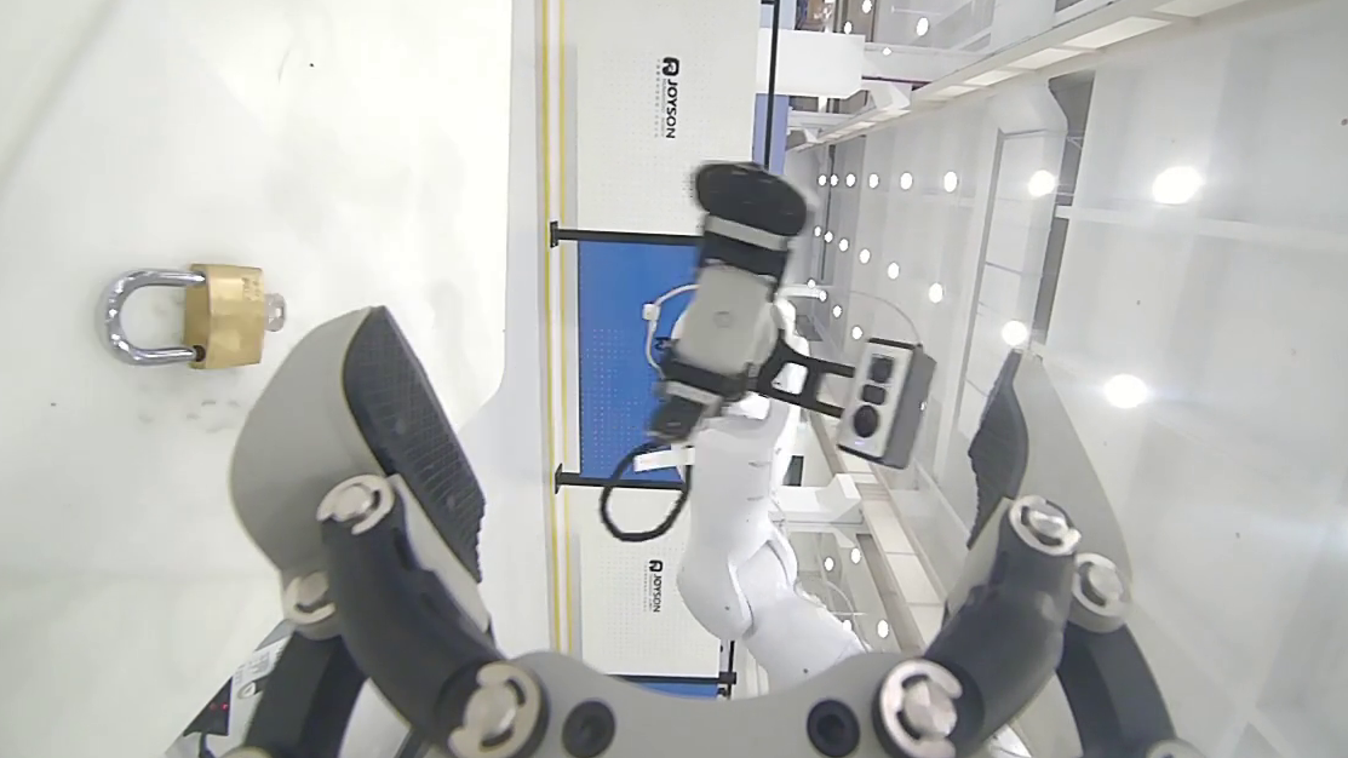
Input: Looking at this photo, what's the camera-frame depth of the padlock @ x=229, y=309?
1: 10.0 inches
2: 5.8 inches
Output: 1
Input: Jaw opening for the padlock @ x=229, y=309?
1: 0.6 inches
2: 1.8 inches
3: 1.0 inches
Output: 2
